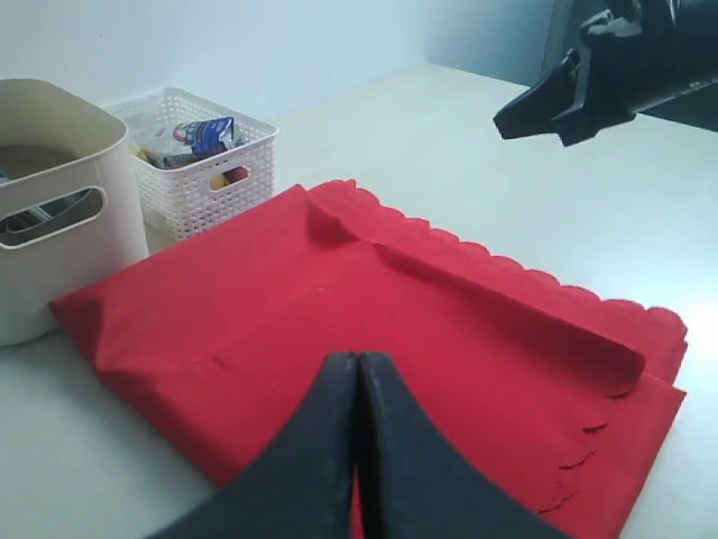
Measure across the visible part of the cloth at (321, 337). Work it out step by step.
Real size ≈ 47.6 cm
Endpoints: (64, 298), (685, 393)
Apparent size = sqrt((685 - 64)^2 + (393 - 298)^2) = 628 px
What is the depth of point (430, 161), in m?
0.741
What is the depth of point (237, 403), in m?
0.386
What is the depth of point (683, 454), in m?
0.372
